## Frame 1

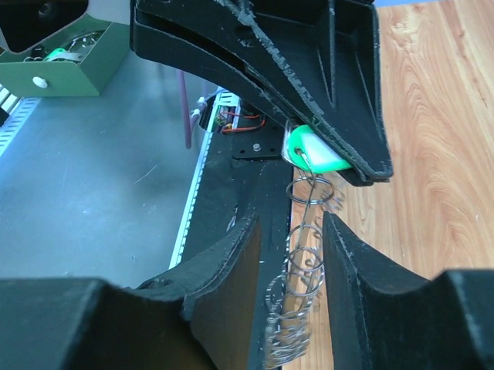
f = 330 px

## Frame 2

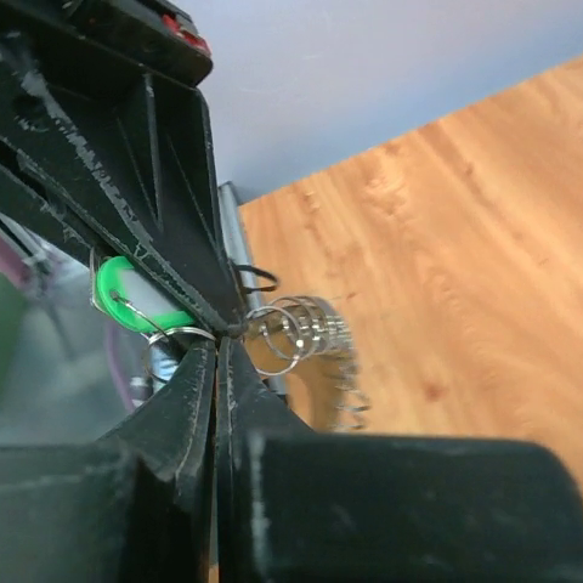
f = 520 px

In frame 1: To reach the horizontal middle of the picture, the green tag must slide left.
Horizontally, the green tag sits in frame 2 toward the left.
